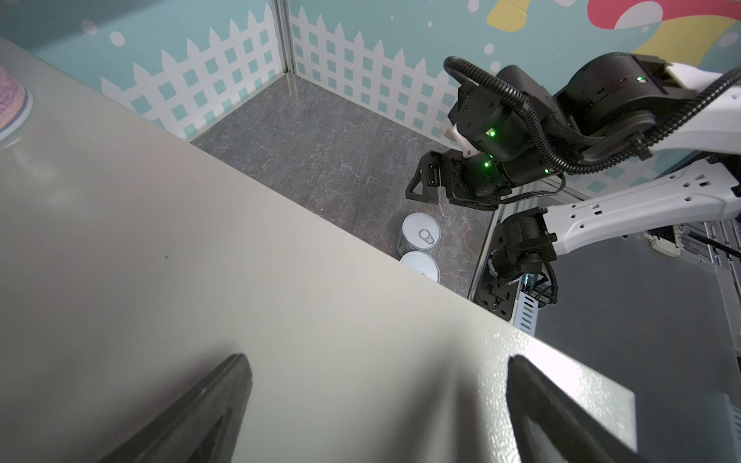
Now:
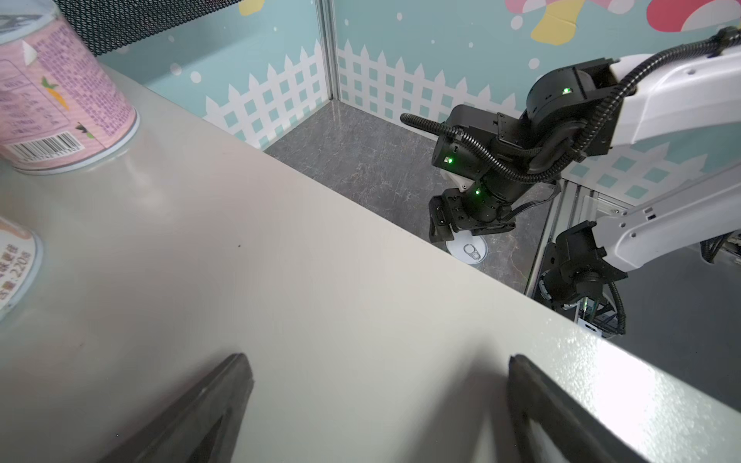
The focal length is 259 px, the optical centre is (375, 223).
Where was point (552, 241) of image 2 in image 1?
[501, 222]
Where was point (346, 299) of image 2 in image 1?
[288, 309]
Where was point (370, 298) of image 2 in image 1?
[313, 307]
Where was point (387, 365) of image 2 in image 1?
[329, 375]
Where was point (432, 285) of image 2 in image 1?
[376, 289]
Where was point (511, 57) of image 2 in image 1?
[468, 41]
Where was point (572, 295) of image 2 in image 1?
[517, 274]
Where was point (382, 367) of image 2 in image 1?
[324, 377]
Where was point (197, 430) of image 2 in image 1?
on the gripper
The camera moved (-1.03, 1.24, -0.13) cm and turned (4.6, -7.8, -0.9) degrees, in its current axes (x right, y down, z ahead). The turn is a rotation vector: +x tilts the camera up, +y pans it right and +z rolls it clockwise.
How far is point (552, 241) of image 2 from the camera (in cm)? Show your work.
In image 1: (501, 222)
Lens distortion: small
With the camera's turn undone = (501, 222) rotated by (-4.6, 7.8, 0.9) degrees = (548, 246)
Shift in y = 246 − 241 = 5 px, too small to triangulate
Depth by eye ≈ 55.3 cm
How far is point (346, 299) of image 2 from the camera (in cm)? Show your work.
In image 1: (288, 309)
Lens distortion: small
With the camera's turn undone = (288, 309) rotated by (-4.6, 7.8, 0.9) degrees = (322, 328)
Shift in y = 328 − 299 = 29 px
Pixels from centre = 328 − 223 = 105 px
Depth = (focal length × move down − pixels from centre × move ahead) ÷ shift = (259 × 1.24 − 105 × (-0.13)) ÷ 29 = (321.16 − (-13.65)) ÷ 29 = 334.81 ÷ 29 = 11.5 cm
